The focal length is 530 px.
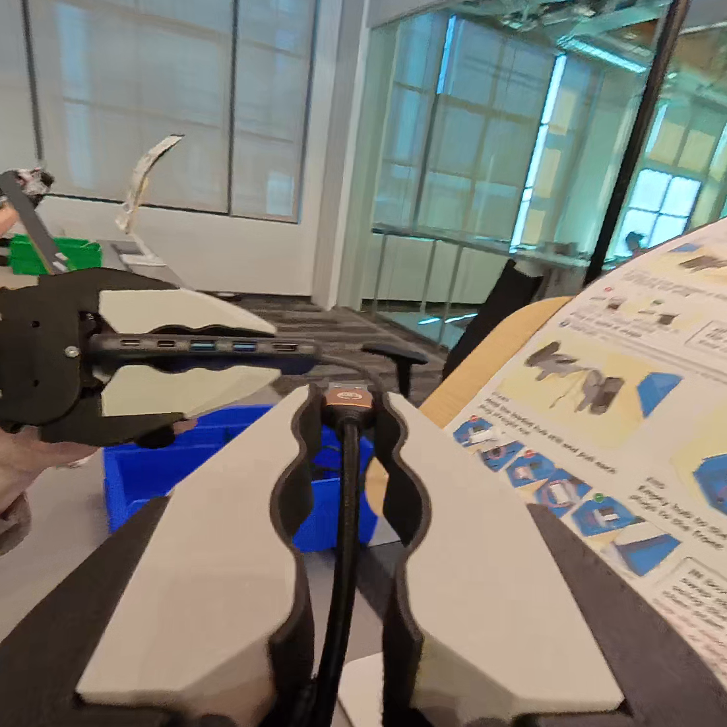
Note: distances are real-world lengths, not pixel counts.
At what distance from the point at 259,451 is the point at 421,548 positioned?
4.0 centimetres

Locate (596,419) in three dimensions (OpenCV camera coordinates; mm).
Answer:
(154, 42, 354)

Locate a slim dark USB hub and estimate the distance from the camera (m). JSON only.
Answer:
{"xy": [196, 346], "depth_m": 0.279}

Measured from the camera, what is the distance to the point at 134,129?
4.770m

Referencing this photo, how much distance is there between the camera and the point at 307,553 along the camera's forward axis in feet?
1.879

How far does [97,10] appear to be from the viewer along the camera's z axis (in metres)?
4.469

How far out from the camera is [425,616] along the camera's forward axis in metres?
0.068

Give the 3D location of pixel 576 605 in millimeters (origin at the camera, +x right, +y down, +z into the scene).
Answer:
(30, 35, 71)

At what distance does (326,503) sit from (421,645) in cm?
50.6

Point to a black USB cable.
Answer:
(344, 535)

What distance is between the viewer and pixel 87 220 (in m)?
4.674

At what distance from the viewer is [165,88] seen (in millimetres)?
4811

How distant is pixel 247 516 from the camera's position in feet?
0.283

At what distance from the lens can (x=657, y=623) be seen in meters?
0.069

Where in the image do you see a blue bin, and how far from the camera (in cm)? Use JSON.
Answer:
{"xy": [142, 474], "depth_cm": 65.1}
